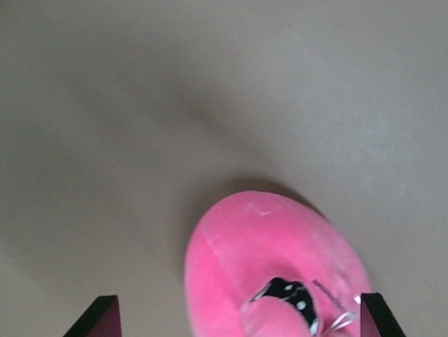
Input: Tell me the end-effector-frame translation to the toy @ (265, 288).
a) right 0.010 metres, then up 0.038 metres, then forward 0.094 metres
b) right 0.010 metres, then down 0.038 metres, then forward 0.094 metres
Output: b) right 0.010 metres, then down 0.038 metres, then forward 0.094 metres
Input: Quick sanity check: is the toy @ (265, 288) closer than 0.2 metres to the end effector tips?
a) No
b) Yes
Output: b) Yes
